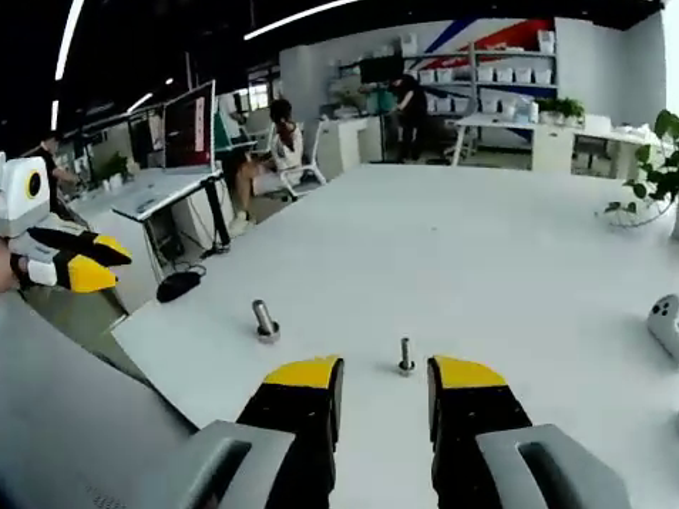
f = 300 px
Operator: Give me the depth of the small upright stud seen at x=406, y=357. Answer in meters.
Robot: approx. 0.337 m
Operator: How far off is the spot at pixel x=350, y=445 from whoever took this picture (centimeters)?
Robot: approx. 26.7 cm
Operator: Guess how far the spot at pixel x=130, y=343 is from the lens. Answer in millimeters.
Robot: approx. 442 mm
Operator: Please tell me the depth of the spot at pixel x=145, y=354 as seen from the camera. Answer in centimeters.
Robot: approx. 41.7 cm
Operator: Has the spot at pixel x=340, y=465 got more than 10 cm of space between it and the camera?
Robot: yes
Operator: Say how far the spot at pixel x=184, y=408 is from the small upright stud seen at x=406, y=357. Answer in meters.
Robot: approx. 0.298 m
